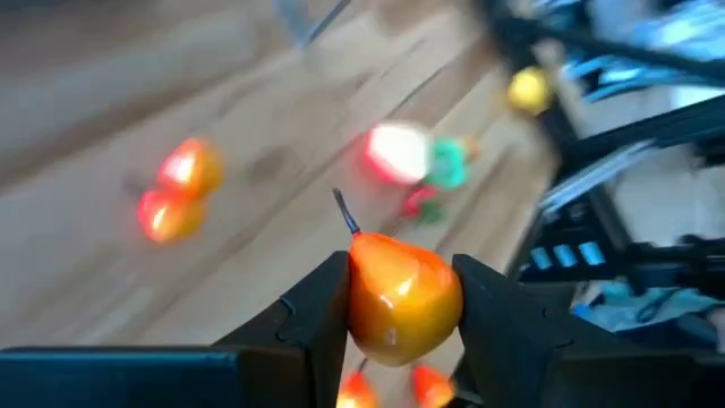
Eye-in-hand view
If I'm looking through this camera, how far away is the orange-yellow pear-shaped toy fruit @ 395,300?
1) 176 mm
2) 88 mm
2) 88 mm

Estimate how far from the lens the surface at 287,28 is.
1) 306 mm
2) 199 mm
1) 306 mm

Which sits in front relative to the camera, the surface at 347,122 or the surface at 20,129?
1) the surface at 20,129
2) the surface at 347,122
1) the surface at 20,129

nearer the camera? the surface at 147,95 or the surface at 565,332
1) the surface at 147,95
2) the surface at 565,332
2) the surface at 565,332

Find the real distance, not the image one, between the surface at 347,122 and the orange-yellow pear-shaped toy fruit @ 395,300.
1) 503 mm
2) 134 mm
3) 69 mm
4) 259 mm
4) 259 mm

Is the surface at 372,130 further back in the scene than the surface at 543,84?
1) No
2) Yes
1) No

